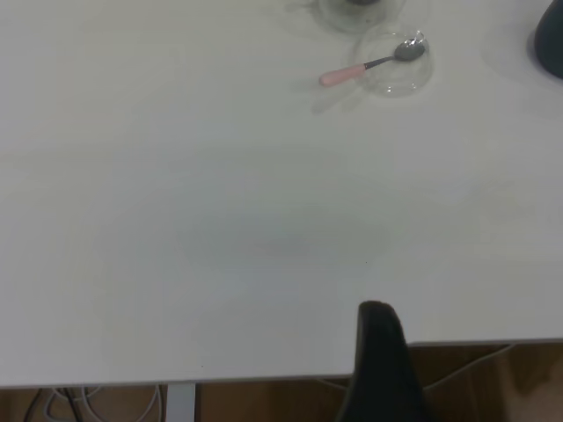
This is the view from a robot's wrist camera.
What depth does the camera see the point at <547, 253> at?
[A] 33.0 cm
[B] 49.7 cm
[B] 49.7 cm
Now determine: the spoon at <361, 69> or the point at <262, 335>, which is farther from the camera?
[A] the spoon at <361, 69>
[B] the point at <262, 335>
[A] the spoon at <361, 69>
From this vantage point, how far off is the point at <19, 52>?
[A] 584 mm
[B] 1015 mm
[A] 584 mm
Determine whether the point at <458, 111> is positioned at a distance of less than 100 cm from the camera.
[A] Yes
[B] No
[A] Yes
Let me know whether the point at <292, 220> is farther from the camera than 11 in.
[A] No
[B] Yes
[B] Yes
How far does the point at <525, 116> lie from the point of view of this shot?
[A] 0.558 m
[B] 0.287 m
[A] 0.558 m
